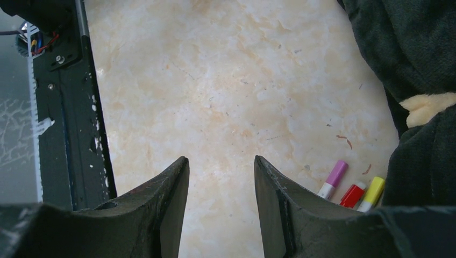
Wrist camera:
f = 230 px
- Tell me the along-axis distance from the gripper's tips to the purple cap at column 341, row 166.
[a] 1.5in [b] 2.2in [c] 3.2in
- b
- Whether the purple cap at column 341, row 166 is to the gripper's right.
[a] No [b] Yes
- b
